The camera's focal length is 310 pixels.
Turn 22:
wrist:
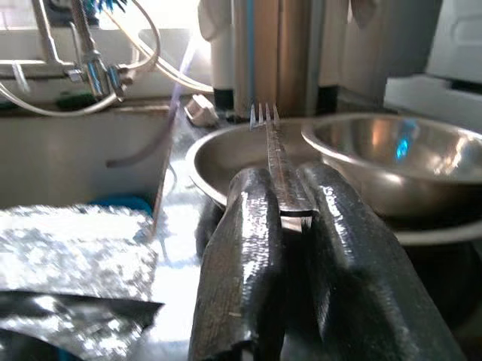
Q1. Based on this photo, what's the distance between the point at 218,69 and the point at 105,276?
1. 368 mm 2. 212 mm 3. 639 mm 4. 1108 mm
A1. 1.

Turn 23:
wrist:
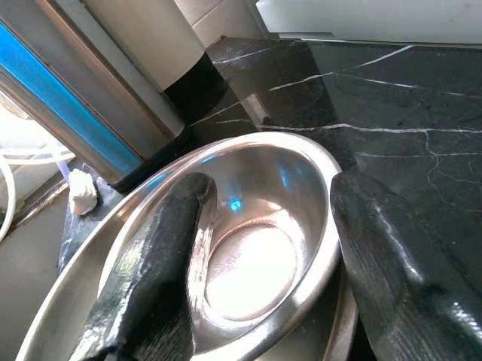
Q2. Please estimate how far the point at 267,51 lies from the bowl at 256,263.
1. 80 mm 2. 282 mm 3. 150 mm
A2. 2.

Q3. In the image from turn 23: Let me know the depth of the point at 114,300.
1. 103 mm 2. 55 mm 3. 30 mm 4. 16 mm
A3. 2.

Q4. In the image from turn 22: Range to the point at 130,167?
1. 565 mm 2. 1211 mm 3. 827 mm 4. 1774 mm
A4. 1.

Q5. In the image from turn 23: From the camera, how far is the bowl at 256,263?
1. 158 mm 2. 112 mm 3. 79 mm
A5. 1.

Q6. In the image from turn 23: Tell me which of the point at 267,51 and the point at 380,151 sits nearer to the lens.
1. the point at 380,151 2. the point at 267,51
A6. 1.

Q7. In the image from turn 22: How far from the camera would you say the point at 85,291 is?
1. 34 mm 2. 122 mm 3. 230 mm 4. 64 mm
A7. 2.

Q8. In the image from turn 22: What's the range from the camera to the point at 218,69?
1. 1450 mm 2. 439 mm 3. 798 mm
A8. 2.

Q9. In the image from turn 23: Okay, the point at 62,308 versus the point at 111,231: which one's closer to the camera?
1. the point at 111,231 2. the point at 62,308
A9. 2.

